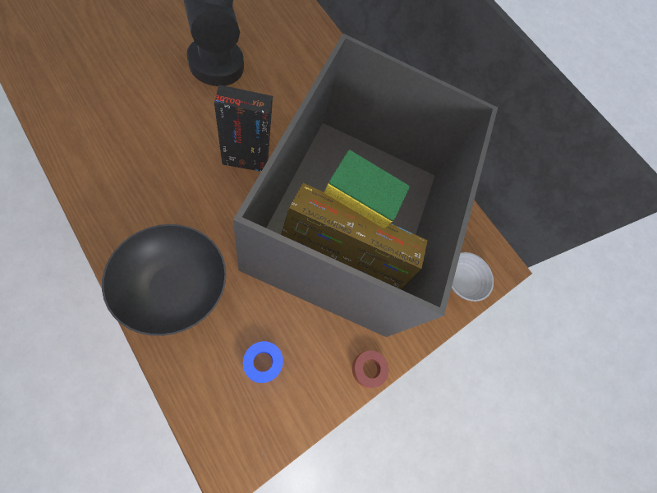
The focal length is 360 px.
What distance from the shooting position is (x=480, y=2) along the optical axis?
2.437 ft

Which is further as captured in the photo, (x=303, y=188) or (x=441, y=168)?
(x=441, y=168)

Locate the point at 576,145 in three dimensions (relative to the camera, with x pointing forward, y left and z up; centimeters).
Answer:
(71.7, -49.6, 20.3)

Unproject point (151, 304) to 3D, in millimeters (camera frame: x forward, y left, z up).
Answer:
(603, 298, -97)

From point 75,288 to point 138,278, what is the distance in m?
0.85

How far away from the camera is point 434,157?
77.7 centimetres

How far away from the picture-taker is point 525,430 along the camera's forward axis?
1.38 m

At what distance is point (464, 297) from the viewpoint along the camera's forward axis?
71.3 cm

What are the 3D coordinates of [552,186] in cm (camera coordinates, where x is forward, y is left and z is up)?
(79.9, -49.9, 13.3)

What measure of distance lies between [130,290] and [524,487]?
149.4 cm

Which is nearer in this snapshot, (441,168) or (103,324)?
(441,168)

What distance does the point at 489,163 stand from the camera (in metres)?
0.91

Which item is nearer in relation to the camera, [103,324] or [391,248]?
[391,248]

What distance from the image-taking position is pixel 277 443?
1.872ft

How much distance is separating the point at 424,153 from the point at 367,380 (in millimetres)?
482

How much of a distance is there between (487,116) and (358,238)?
336mm

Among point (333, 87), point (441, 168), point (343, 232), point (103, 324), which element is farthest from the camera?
point (103, 324)

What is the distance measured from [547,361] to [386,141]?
4.198 ft

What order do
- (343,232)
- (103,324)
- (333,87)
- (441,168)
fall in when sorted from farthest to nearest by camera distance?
(103,324) > (441,168) > (333,87) > (343,232)

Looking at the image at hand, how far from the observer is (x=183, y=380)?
576mm

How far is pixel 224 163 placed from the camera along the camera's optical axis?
28.45 inches

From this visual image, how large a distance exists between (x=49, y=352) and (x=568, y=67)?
3.04 meters

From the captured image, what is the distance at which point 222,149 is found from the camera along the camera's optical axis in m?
0.68
